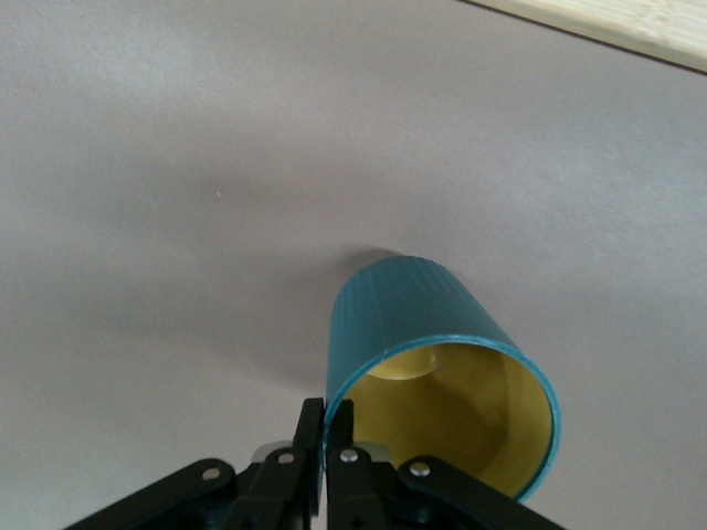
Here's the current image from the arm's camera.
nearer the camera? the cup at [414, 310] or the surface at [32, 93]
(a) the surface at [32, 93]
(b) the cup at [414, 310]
(b) the cup at [414, 310]
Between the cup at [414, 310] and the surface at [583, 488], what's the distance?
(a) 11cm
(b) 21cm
(b) 21cm
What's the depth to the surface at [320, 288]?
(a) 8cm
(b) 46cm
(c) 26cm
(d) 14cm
(c) 26cm
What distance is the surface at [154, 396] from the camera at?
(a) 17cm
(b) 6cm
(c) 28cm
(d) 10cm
(c) 28cm
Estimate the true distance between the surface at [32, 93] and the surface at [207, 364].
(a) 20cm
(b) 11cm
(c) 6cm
(a) 20cm
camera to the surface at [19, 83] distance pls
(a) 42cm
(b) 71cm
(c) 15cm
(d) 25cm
(d) 25cm
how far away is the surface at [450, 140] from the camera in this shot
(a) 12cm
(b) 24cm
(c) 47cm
(b) 24cm
